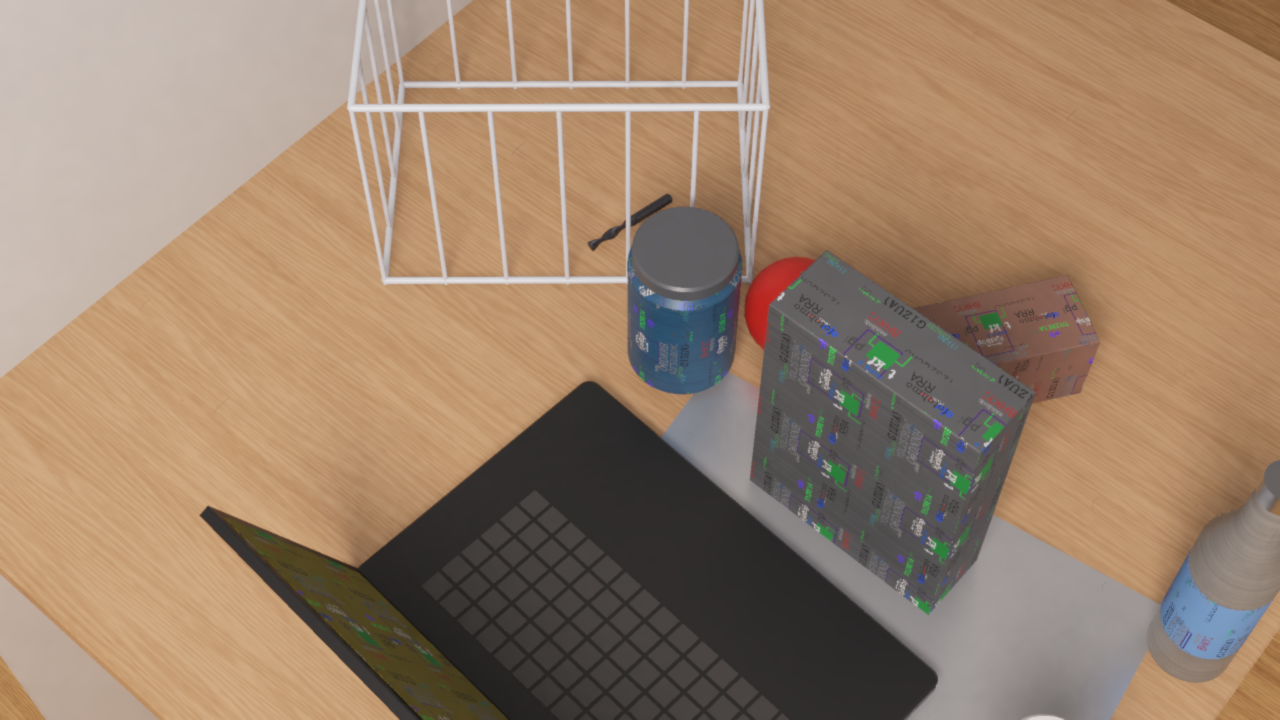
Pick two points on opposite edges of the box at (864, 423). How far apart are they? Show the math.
Real size ≈ 19.0 cm
Edges: (764, 355), (993, 511)
Apparent size = √((993 − 764)² + (511 − 355)²) = 277 px
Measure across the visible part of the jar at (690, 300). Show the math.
Real size ≈ 8.2 cm
Edges: (627, 300), (739, 300)
Apparent size = 739 − 627 = 112 px
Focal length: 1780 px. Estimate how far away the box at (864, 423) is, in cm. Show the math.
Depth = focal length × real size / apparent size = 1780 × 19.0 / 277 = 122.1 cm
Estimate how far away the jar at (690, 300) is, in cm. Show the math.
Depth = focal length × real size / apparent size = 1780 × 8.2 / 112 = 130.3 cm
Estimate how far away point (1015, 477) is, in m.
1.341
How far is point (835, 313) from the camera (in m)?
1.142
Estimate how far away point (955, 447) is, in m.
1.101
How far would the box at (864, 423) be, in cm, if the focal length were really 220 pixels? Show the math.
Depth = focal length × real size / apparent size = 220 × 19.0 / 277 = 15.1 cm
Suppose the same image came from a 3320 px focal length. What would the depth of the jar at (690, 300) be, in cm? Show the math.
Depth = focal length × real size / apparent size = 3320 × 8.2 / 112 = 243.1 cm
